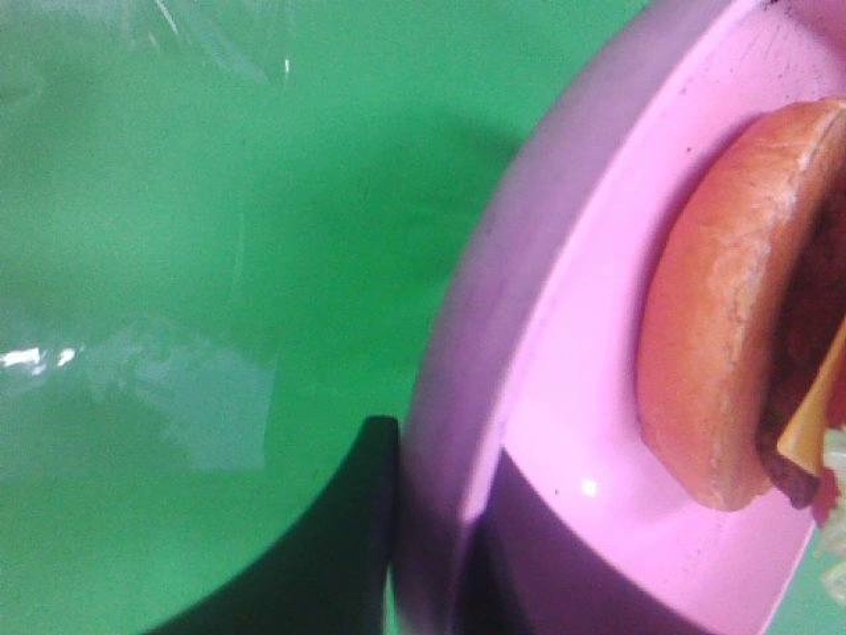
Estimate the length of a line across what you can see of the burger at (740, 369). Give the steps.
True size ≈ 8.7 cm
Edge pixels: (740, 134), (740, 508)
Size in pixels = 508 − 134 = 374 px
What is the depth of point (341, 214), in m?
0.239
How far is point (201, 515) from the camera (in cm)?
23.5
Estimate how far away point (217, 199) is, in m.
0.209
